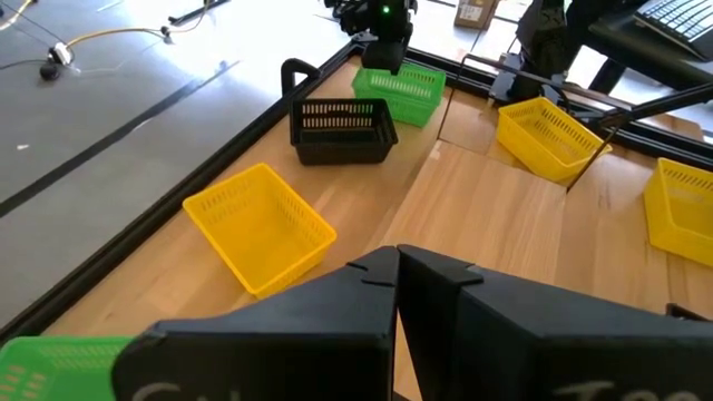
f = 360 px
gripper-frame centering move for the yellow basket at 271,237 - Left by 0.123 m / down by 0.142 m
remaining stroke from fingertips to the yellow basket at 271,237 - 0.320 m
